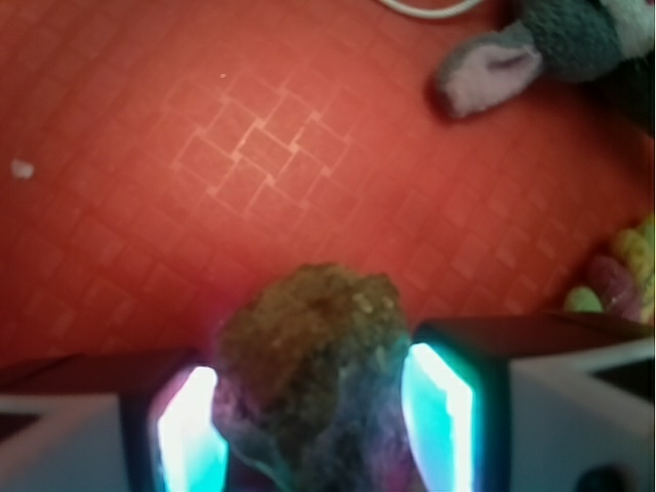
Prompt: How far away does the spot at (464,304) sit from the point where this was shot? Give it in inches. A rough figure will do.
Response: 3

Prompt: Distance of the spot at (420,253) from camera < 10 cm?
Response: yes

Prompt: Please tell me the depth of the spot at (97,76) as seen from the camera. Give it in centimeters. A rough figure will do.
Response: 6

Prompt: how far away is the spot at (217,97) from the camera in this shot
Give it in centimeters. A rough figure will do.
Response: 7

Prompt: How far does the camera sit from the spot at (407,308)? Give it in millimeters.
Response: 73

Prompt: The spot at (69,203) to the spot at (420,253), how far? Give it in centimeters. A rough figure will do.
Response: 7

